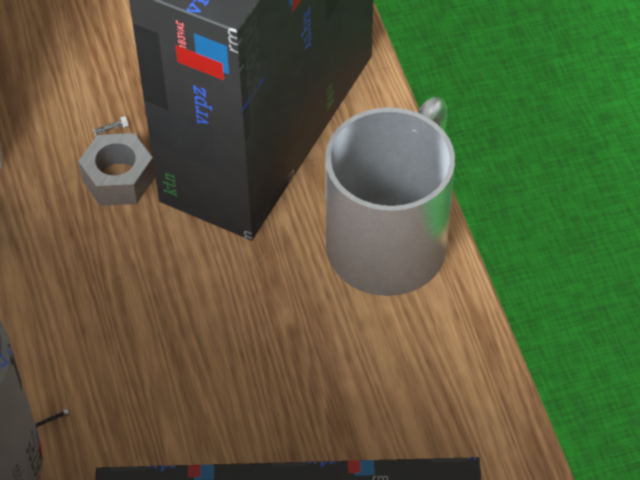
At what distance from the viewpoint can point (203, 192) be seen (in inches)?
38.74

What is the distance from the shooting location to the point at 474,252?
3.266ft

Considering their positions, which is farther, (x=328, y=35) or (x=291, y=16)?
(x=328, y=35)

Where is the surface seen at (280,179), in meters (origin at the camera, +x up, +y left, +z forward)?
(0.036, 0.024, 1.005)

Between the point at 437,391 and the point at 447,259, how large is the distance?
89 millimetres

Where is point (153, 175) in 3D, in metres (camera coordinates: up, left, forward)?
(0.039, 0.101, 1.024)

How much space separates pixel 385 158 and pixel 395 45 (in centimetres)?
123.4

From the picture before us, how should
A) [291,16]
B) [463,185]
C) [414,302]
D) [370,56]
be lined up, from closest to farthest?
[291,16]
[414,302]
[370,56]
[463,185]

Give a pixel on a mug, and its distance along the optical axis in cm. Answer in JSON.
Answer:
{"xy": [389, 176], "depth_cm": 99.7}

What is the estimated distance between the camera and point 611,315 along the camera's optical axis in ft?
6.429

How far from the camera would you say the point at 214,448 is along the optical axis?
3.029ft

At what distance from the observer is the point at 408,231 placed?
3.043 feet

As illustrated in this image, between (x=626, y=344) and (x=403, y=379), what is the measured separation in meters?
1.037

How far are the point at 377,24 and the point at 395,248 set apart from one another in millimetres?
215

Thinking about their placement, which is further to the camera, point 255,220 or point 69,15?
point 69,15

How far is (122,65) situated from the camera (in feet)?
3.544

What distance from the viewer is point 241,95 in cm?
89.0

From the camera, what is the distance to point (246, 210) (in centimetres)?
97.7
